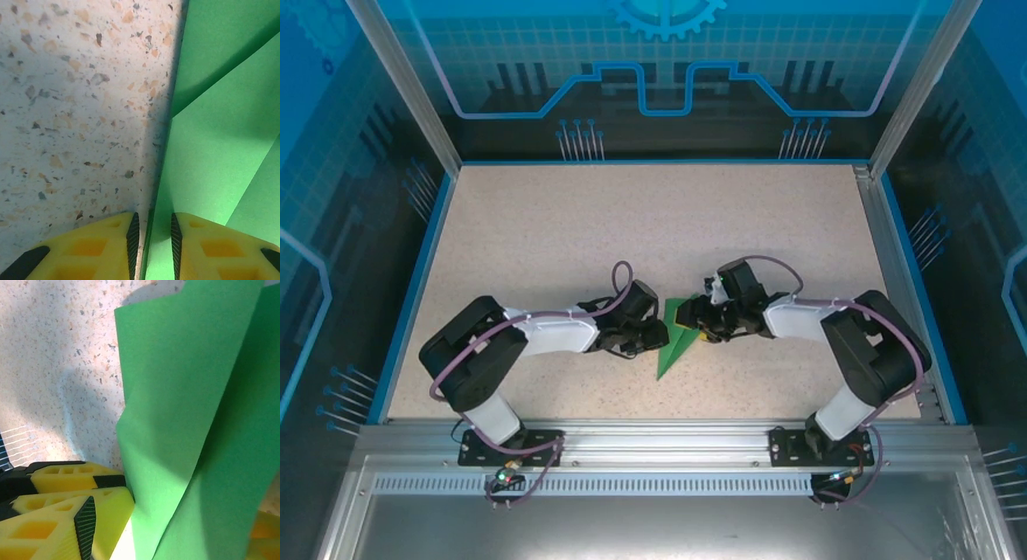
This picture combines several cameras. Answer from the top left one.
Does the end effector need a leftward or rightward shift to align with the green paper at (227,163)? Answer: Right!
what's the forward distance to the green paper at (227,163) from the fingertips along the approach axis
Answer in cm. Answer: Close to 1.5 cm.
